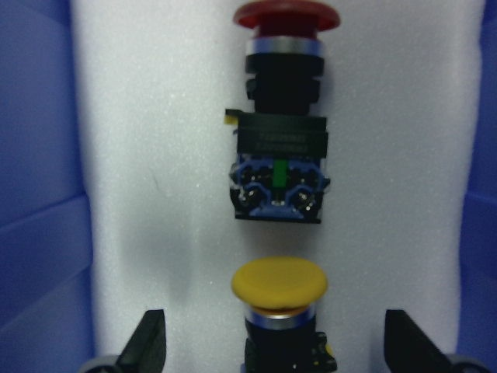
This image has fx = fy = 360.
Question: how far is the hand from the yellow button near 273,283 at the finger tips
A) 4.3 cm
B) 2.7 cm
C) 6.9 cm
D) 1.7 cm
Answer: B) 2.7 cm

